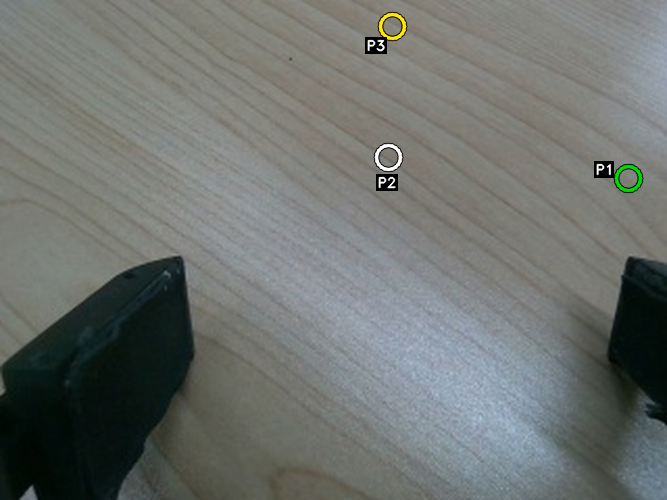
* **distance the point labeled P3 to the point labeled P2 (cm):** 5
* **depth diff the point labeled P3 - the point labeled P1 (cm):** 3
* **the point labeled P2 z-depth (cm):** 12
